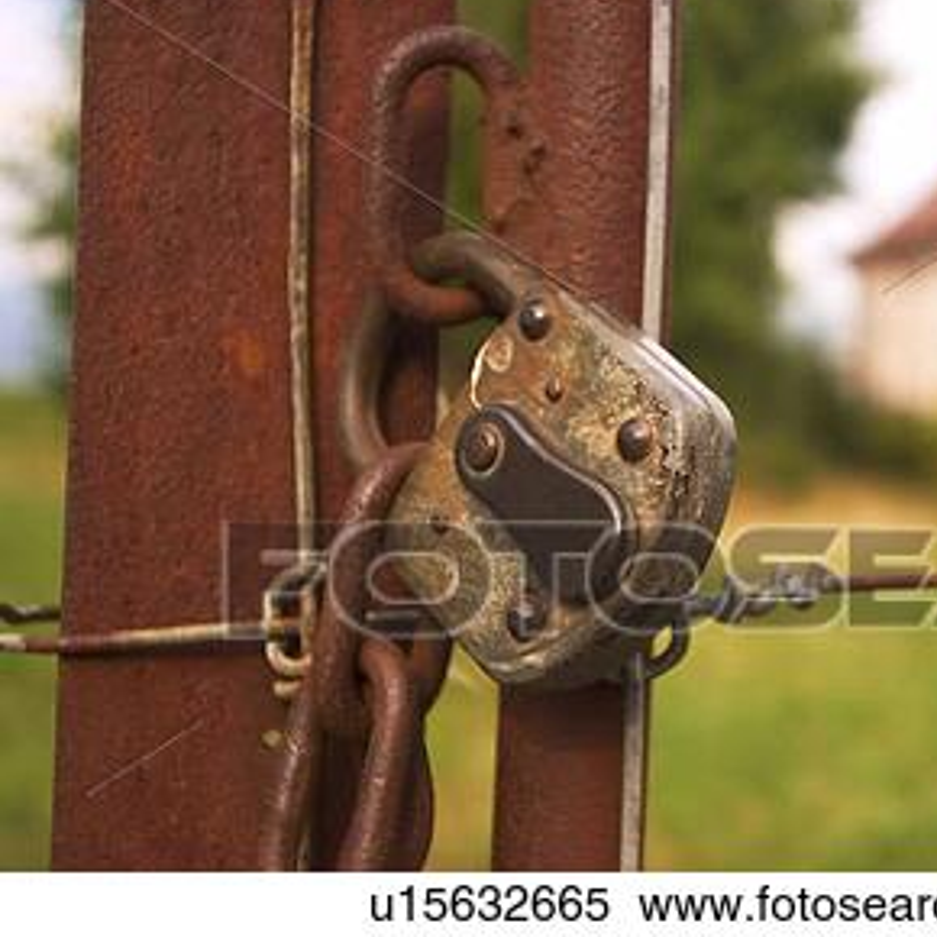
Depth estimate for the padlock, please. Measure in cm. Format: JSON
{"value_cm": 37.9}

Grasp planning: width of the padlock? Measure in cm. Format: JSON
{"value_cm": 5.0}

